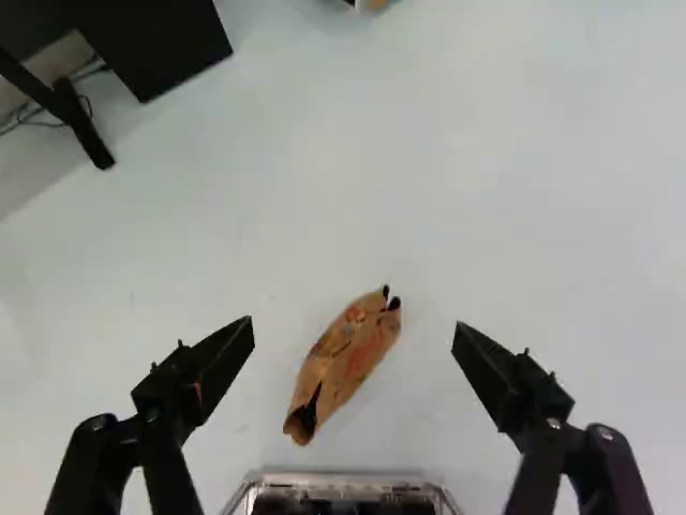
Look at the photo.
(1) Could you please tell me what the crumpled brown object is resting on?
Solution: It is resting on a smooth, pale white surface.
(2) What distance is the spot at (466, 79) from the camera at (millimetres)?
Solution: 1137
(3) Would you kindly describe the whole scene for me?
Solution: A pale, mostly bare surface fills the view, with a crumpled brown item that looks like a paper bag lying on it between two black gripper fingers. A dark boxy object, a black bar and some thin cables are visible in the upper left corner. Part of a clear and dark device shows at the bottom edge.
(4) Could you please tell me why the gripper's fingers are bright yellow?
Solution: The gripper's fingers are actually black, not bright yellow.
